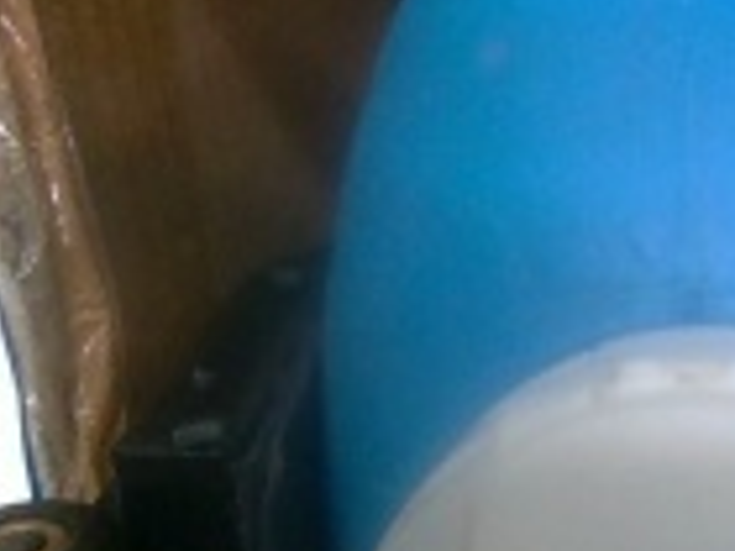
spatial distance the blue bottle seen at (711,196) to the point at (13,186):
2 in.
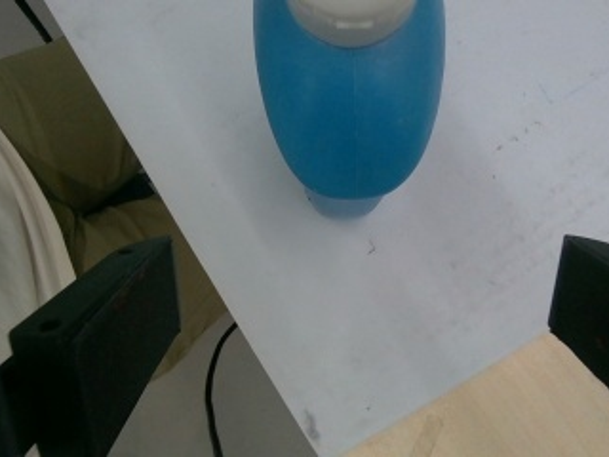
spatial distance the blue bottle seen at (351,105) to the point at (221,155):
7 in.
